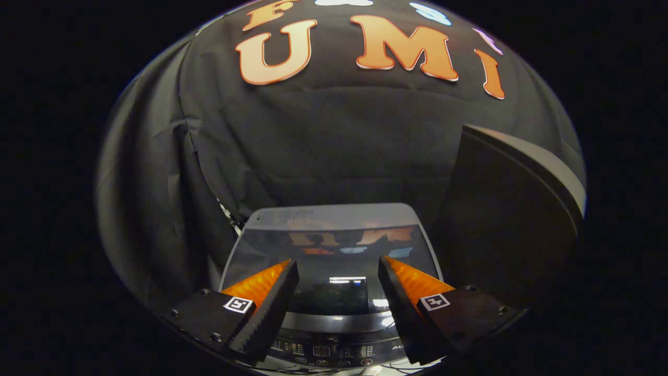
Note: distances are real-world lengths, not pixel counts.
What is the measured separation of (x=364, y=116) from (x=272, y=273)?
530mm

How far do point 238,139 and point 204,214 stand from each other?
41.0cm

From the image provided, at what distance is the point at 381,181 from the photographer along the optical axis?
2.026ft

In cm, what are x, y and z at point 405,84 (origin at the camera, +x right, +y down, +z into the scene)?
(21.4, -39.0, 40.2)

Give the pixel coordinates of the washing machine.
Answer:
(334, 313)

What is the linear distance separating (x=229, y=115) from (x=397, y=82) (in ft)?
2.051

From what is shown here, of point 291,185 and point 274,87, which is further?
point 291,185

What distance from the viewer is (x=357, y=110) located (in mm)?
476

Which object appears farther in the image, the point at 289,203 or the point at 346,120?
the point at 289,203

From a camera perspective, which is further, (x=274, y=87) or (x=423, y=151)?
(x=423, y=151)

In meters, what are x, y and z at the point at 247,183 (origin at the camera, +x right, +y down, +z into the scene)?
(-0.407, -0.039, 0.668)

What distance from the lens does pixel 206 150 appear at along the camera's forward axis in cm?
50.3

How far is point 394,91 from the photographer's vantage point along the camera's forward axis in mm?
424

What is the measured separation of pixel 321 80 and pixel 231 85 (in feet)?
1.181

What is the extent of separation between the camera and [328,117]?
496 millimetres

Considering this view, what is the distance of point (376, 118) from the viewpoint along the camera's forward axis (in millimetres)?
487

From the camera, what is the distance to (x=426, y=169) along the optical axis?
0.574 m

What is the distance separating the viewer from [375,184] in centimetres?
62.8
